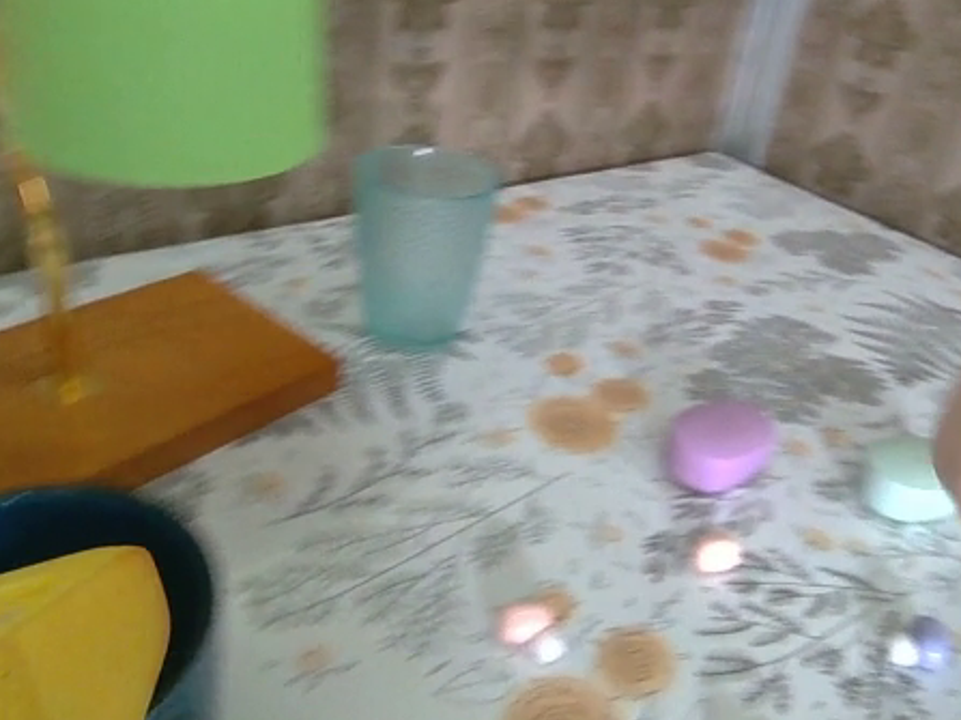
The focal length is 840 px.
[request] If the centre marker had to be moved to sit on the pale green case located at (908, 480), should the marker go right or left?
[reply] Right
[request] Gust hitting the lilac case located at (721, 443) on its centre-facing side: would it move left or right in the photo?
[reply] Right
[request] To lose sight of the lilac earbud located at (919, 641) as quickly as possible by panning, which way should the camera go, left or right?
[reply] Left
